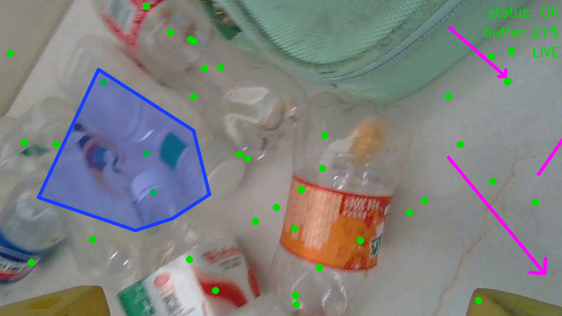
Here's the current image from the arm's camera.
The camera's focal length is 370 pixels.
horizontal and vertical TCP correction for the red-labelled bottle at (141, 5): Left by 97 mm, up by 66 mm
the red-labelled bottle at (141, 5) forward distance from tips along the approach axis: 194 mm
